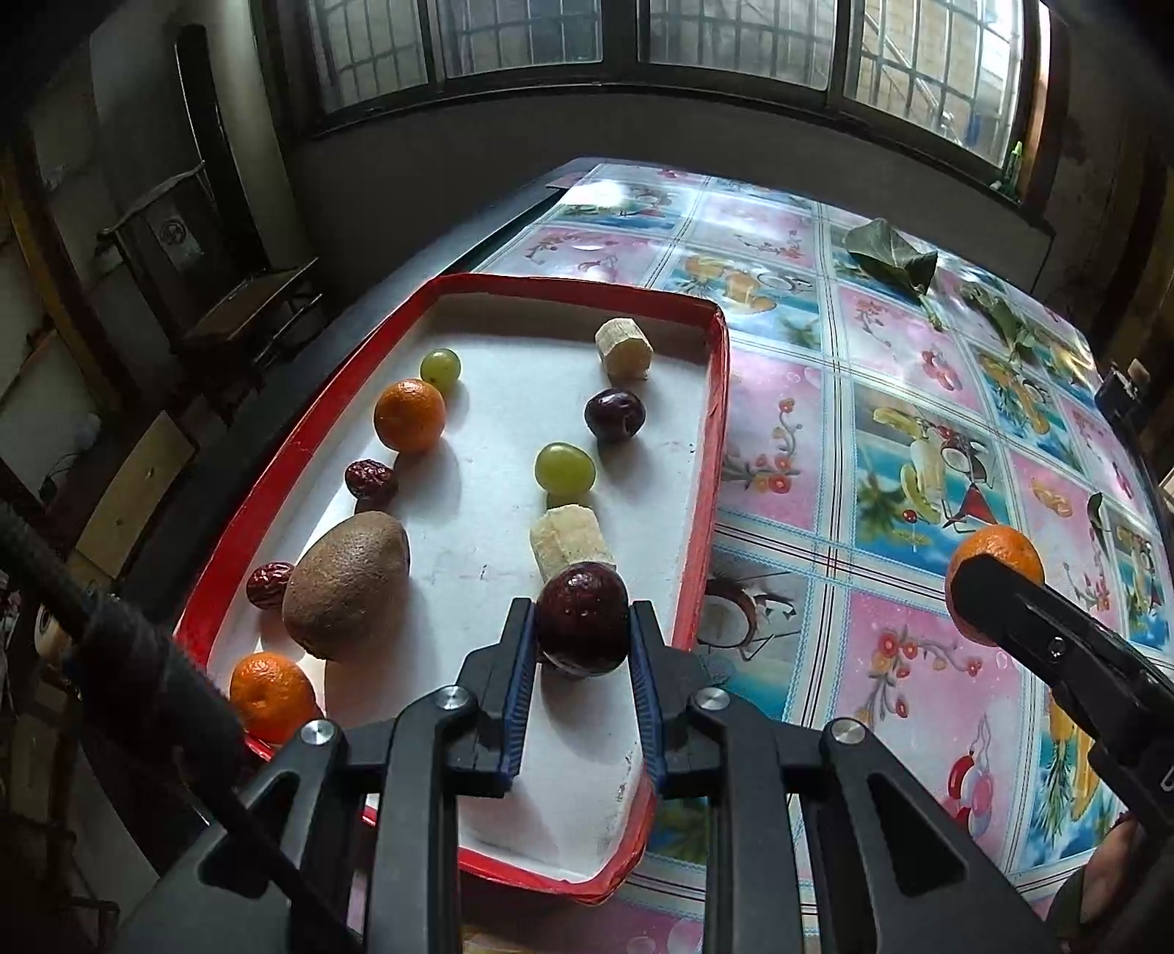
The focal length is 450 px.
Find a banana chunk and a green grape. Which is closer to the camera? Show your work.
Banana chunk: pixel (571, 544), depth ≈ 16.0 cm
Green grape: pixel (563, 467), depth ≈ 18.9 cm
Depths: 16.0 < 18.9
Closer to the camera: banana chunk
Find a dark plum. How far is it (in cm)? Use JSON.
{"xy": [582, 618], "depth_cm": 10.9}
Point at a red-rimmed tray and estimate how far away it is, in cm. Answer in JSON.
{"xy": [706, 470], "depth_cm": 18.5}
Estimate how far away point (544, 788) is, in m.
0.133
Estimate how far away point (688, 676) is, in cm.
8.8
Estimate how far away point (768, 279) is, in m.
0.328
